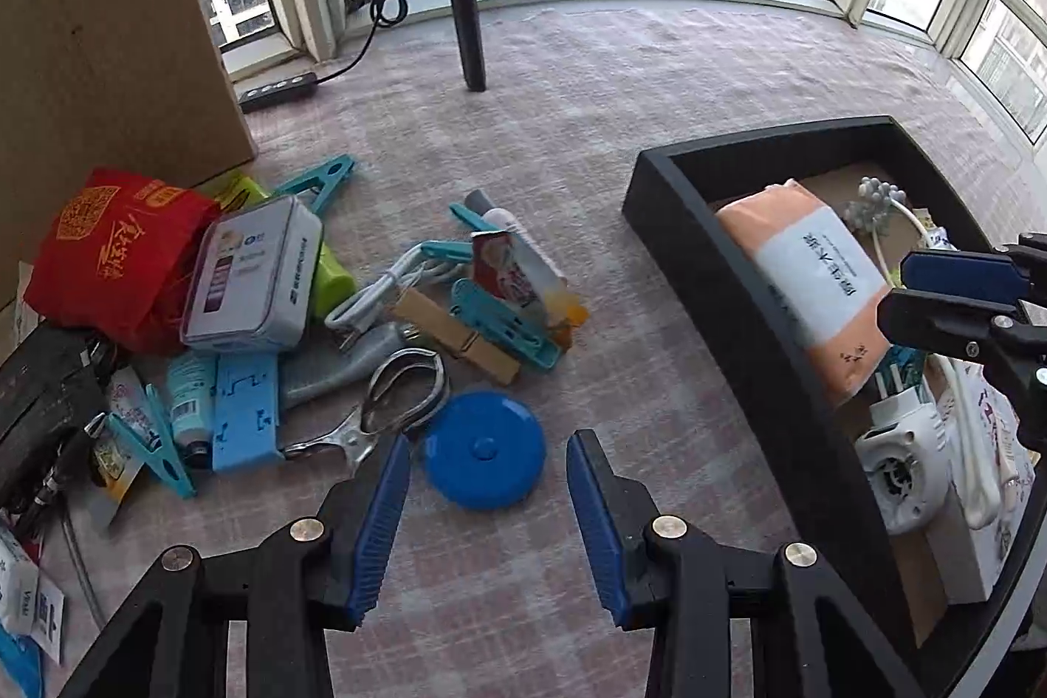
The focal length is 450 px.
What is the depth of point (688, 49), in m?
0.35
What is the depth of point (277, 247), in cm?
17.4
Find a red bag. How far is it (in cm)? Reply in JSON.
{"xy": [117, 259], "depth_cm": 16.6}
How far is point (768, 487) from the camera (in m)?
0.18
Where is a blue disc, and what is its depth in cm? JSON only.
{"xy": [486, 442], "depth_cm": 17.6}
